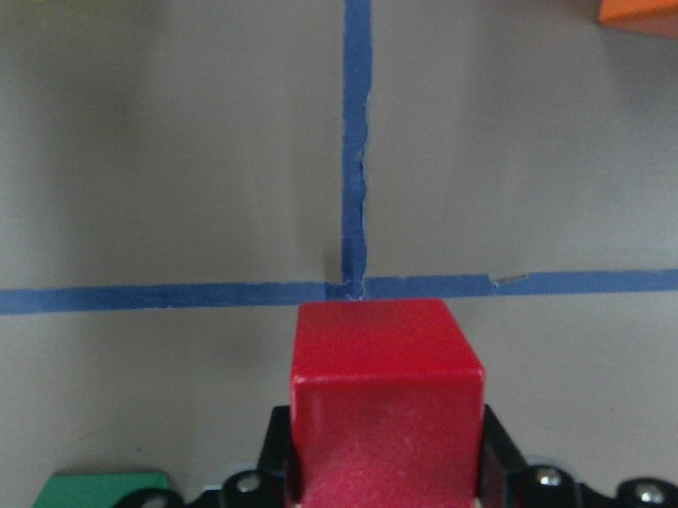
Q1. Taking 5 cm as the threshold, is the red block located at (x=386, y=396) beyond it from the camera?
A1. Yes.

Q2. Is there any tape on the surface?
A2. Yes, there are strips of tape on the surface.

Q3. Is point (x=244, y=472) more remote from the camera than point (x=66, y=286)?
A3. No.

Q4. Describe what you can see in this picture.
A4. A red block is held between the black jaws of a gripper above a pale grey surface marked with strips of blue tape. Part of a green object shows at the bottom left, and part of an orange object shows at the top right.

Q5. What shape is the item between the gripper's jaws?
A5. A block with flat faces

